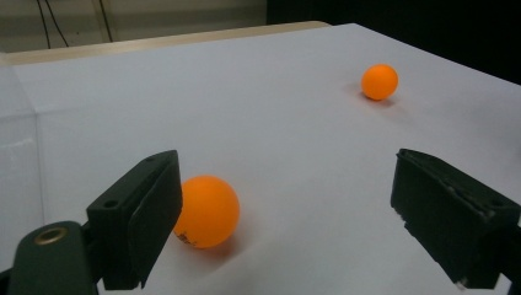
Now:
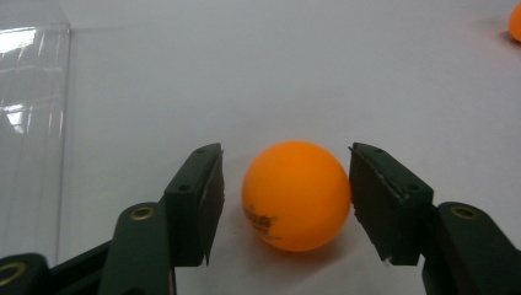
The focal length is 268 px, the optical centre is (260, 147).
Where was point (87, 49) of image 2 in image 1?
[52, 128]
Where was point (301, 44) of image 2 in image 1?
[225, 110]
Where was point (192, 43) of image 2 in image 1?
[140, 116]
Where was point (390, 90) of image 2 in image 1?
[288, 136]
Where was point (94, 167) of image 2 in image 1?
[69, 215]
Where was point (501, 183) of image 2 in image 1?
[358, 187]
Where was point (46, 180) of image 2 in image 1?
[28, 229]
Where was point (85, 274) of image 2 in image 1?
on the gripper
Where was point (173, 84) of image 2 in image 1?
[128, 147]
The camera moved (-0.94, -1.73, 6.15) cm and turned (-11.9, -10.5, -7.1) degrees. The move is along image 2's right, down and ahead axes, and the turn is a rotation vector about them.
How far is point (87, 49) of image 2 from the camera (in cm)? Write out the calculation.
Match in image 1: (52, 128)
Lens distortion: small
Corrected for the turn = (52, 128) rotated by (11.9, 10.5, 7.1) degrees = (121, 55)
Disparity in x = 121 - 87 = 34 px
Pixels from centre = 121 - 260 = -139 px
Depth = (focal length * move right - pixels from centre * move ahead) / disparity = (268 * (-0.94) - (-139) * 6.15) / 34 = (-251.92 - (-854.85)) / 34 = 602.93 / 34 = 17.7 cm
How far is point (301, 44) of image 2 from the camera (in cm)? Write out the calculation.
Match in image 1: (225, 110)
Lens distortion: small
Corrected for the turn = (225, 110) rotated by (11.9, 10.5, 7.1) degrees = (282, 50)
Disparity in x = 282 - 301 = -19 px
Pixels from centre = 282 - 260 = 22 px
Depth = (focal length * move right - pixels from centre * move ahead) / disparity = (268 * (-0.94) - 22 * 6.15) / (-19) = (-251.92 - 135.3) / (-19) = -387.22 / (-19) = 20.4 cm
